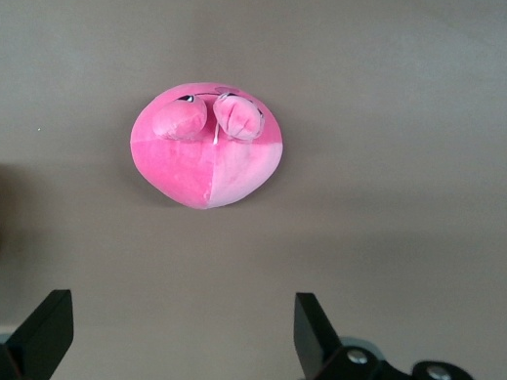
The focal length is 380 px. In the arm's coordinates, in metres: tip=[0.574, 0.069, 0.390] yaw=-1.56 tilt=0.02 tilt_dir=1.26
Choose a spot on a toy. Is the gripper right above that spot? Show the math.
Toy: pixel (206, 139)
Where the gripper would land: (205, 192)
Offset right in the picture ≈ 0.003 m
Offset up in the picture ≈ 0.060 m
Picture right, in the arm's axes = (cos(yaw), sin(yaw)) = (cos(-1.56), sin(-1.56)) = (0.011, -1.000)
Picture up, in the arm's axes = (-sin(yaw), cos(yaw)) = (1.000, 0.011)
Move = offset right × picture right + offset up × picture up = 0.003 × (0.011, -1.000) + 0.060 × (1.000, 0.011) = (0.060, -0.002) m
Goal = tip + move = (0.574, 0.069) + (0.060, -0.002) = (0.634, 0.067) m
Distance to move = √(0.060² + (-0.002)²) = 0.060 m
Lined up (within 0.02 m)? 0.060 ≥ 0.02, so no
